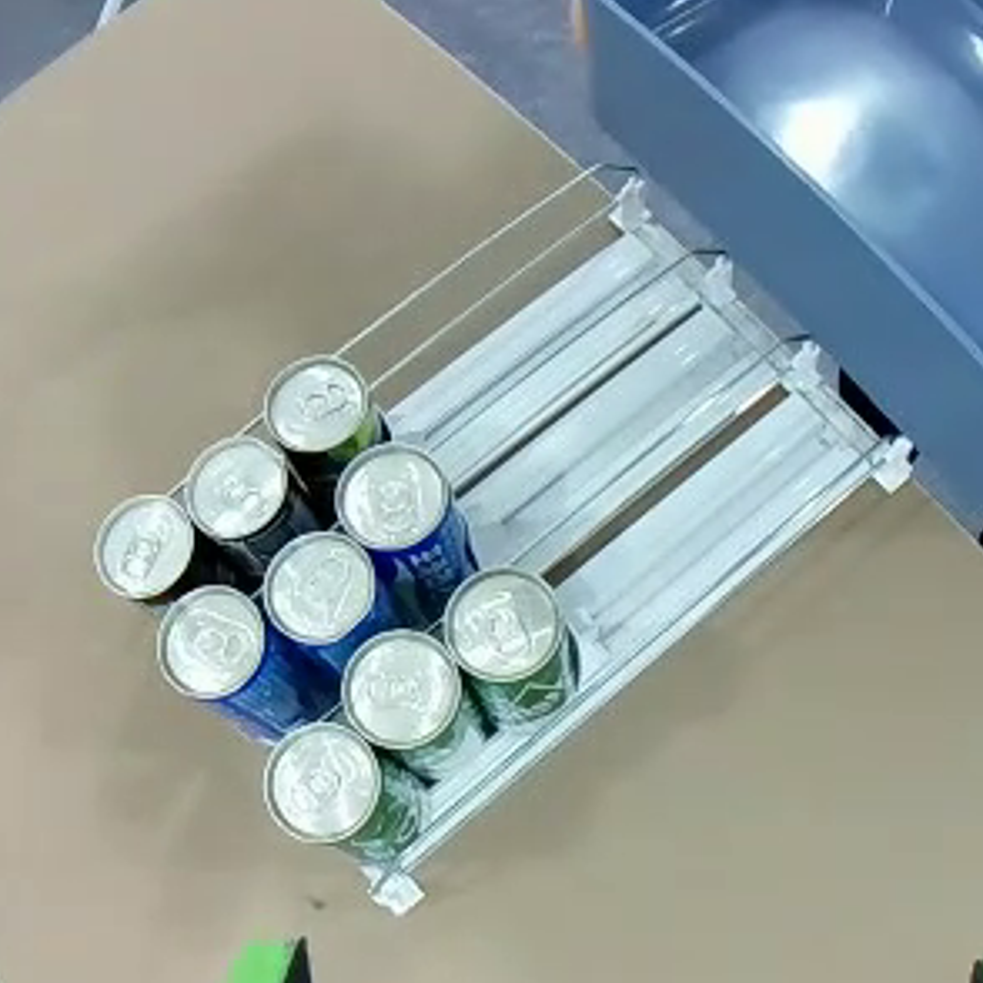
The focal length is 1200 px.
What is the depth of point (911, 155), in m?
0.484
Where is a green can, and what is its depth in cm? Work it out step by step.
Location: (506, 630)
Opposite edges: (461, 670), (563, 619)
Span in pixels = sqrt((563 - 461)^2 + (670 - 619)^2) = 114 px
Physical span: about 4.9 cm
Depth = focal length * physical span / span in pixels = 1200 * 4.9 / 114 = 51.6 cm
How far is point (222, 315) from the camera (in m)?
0.712
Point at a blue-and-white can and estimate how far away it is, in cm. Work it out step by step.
Location: (402, 513)
Opposite edges: (376, 558), (450, 490)
Span in pixels = sqrt((450 - 376)^2 + (558 - 490)^2) = 100 px
Physical span: about 4.5 cm
Depth = focal length * physical span / span in pixels = 1200 * 4.5 / 100 = 54.0 cm
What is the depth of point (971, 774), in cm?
64.1
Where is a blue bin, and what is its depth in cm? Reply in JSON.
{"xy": [974, 142], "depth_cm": 48.2}
